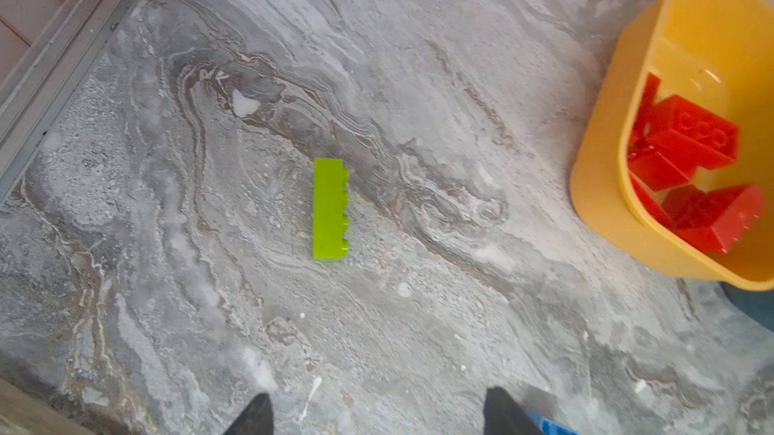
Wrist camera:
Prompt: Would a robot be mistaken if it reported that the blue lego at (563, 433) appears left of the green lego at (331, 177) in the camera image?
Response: Yes

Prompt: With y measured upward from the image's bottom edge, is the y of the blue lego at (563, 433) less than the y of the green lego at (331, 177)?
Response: Yes

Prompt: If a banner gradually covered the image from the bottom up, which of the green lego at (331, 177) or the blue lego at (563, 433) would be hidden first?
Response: The blue lego

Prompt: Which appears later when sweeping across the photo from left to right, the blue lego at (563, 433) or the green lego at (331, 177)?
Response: The blue lego

